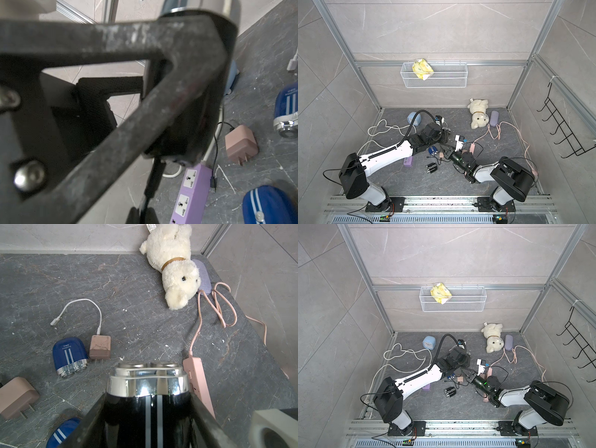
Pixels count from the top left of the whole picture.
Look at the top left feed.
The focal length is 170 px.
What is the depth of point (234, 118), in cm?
35.1
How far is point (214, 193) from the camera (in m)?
0.310
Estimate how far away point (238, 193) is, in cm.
26.4
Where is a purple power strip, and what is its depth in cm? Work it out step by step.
Pixel: (192, 201)
Opposite edges: (174, 207), (202, 216)
Span in the image = sqrt((202 - 174)^2 + (216 - 207)^2) = 29 px
Physical span: about 5.5 cm
Distance = focal length * physical span / span in the image = 170 * 5.5 / 29 = 32.2 cm
